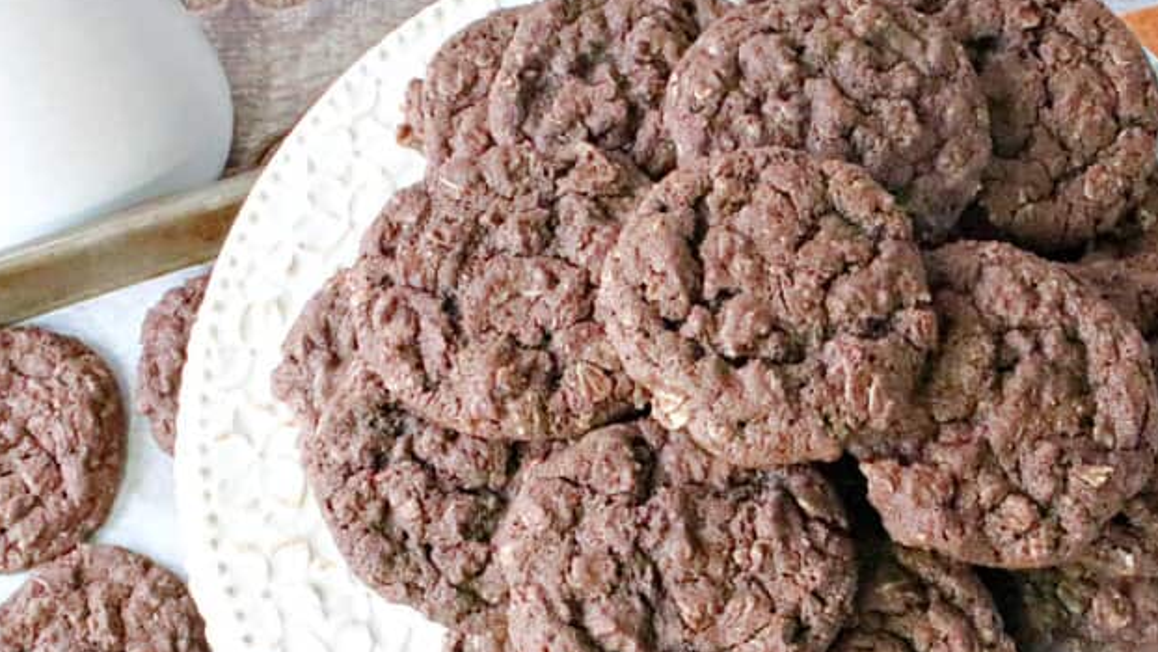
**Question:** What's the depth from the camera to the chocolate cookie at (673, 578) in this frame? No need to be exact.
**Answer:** 0.55 metres

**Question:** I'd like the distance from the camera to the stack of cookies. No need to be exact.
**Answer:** 0.54 metres

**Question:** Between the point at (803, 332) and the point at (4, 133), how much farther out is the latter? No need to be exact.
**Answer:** 0.22 metres

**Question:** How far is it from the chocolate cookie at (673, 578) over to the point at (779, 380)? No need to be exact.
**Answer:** 0.05 metres

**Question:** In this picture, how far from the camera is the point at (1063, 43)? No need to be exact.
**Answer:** 0.60 metres

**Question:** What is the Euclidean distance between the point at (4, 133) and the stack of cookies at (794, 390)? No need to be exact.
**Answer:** 0.33 metres

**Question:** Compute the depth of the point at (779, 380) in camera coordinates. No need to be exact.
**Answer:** 0.54 metres

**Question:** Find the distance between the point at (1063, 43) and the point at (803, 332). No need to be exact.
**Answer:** 0.11 metres

